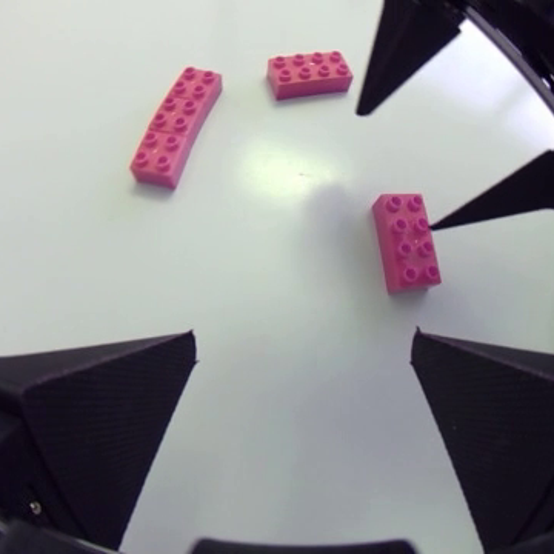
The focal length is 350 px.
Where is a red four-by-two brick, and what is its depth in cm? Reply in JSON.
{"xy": [405, 242], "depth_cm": 21.1}
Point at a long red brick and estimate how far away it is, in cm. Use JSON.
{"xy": [176, 126], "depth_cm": 21.4}
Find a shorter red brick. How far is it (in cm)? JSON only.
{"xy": [310, 71], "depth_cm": 24.3}
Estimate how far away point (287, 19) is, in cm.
29.3
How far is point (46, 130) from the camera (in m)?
0.226
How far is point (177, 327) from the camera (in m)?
0.200
